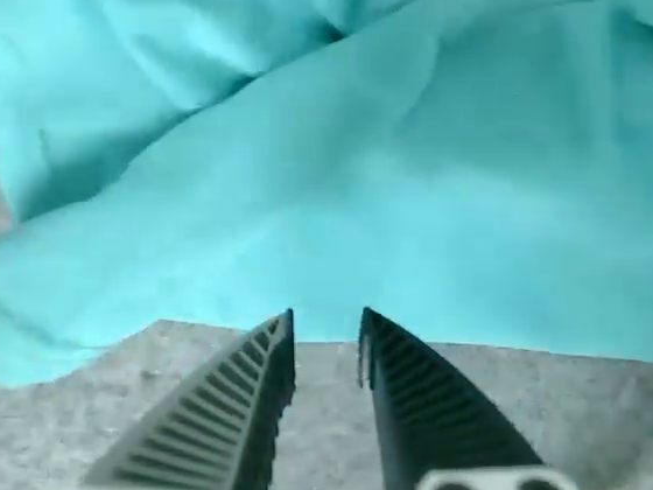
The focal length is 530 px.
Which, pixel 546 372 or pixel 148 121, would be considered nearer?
pixel 148 121

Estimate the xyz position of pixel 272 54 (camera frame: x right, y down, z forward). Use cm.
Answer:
(-1.6, -5.6, 15.6)

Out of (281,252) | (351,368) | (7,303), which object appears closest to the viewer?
(7,303)

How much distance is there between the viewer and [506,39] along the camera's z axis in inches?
6.20

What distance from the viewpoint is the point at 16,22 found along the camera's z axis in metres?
0.152

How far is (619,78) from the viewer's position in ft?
0.535

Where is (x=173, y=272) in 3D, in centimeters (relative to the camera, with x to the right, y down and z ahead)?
(-3.9, 0.7, 13.6)

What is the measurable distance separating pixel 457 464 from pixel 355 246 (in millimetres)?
111

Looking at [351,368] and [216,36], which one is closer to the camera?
[216,36]

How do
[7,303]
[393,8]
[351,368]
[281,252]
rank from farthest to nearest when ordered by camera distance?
[351,368] > [281,252] > [393,8] > [7,303]

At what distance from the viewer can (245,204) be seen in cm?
13.5

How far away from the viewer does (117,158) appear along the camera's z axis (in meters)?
0.168

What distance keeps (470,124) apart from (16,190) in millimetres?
147

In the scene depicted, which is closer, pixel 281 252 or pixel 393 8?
pixel 393 8

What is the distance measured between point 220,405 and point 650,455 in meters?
0.232

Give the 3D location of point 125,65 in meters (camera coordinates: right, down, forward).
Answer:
(-0.059, -0.053, 0.157)

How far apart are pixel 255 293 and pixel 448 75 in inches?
3.93

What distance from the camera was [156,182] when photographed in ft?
0.438

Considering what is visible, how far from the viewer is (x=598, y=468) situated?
9.49 inches

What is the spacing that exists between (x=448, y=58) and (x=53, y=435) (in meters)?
0.210

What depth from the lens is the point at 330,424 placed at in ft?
0.732

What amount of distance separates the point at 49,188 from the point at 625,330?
8.53 inches

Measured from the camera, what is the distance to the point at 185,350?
204 mm
